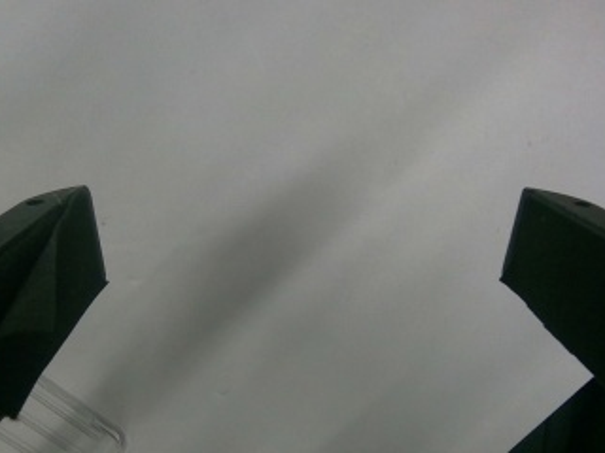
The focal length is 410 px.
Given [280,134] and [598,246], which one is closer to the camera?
[598,246]

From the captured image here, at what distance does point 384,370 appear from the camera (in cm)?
16.8

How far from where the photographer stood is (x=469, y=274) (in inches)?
6.52

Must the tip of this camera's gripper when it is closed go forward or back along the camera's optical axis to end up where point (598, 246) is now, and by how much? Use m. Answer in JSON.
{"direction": "back", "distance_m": 0.036}

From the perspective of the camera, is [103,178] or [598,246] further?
[103,178]

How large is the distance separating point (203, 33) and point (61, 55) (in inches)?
1.81

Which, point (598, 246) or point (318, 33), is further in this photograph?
point (318, 33)

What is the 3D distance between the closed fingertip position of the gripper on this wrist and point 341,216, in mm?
47

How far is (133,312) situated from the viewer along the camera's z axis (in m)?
0.15

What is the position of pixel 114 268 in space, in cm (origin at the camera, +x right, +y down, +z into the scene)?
(-6.7, 1.5, 14.4)

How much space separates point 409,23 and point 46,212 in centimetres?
12.9

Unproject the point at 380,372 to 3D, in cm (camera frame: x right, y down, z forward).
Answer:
(3.2, 6.0, 16.8)

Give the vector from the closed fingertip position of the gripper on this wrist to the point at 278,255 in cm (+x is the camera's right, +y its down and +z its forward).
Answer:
(-0.9, 1.5, 4.4)

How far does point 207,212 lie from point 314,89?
0.187 feet

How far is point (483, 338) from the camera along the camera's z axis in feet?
0.56

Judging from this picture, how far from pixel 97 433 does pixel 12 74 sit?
0.433ft

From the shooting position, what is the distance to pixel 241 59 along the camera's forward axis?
5.38 inches

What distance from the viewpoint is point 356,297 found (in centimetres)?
16.0

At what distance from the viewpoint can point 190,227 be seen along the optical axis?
14.5 centimetres

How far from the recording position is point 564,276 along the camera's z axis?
0.08 metres

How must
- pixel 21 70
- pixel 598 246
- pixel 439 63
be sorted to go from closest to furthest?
1. pixel 598 246
2. pixel 21 70
3. pixel 439 63

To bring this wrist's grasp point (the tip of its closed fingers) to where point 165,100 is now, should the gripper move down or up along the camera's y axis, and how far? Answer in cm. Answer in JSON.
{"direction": "up", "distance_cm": 3.8}

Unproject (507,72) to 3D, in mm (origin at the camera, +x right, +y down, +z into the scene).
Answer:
(75, -56, 152)

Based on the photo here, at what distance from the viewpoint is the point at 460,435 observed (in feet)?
0.59

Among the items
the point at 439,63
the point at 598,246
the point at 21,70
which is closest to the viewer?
the point at 598,246

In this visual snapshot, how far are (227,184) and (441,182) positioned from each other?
79 millimetres

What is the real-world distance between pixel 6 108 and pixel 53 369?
0.306 ft
